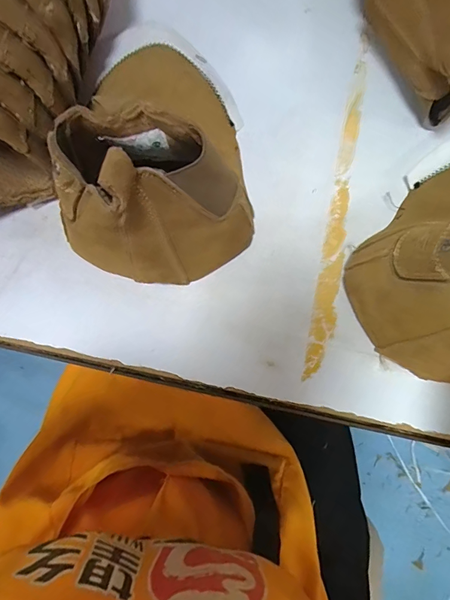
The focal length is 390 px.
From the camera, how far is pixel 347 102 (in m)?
0.397

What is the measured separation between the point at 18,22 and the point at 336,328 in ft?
1.065

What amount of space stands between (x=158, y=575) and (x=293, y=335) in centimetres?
19.9

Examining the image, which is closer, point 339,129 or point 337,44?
point 339,129

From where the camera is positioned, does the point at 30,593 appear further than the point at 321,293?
No

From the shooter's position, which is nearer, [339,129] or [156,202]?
[156,202]

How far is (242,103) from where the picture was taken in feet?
1.267

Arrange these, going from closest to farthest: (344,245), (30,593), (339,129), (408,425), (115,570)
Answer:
1. (30,593)
2. (115,570)
3. (408,425)
4. (344,245)
5. (339,129)

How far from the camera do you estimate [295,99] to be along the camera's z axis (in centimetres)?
40.0

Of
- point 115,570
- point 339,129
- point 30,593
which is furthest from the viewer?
point 339,129

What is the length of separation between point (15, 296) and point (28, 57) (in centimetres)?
18.3

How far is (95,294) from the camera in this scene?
33.5 centimetres

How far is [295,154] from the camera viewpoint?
1.249 ft

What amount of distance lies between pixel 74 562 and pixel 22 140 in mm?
296

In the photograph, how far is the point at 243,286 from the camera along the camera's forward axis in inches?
13.42

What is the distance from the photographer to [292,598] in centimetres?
27.5

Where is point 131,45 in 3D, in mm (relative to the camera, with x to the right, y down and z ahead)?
(-90, -243, 376)

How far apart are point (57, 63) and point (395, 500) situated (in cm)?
115.7

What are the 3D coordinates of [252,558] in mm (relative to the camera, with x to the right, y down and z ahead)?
(20, 186, 282)

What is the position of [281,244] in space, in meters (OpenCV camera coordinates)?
(0.051, -0.050, 0.352)

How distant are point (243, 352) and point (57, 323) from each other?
15.8cm

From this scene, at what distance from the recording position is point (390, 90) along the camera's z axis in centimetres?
39.9

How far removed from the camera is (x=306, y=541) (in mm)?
391
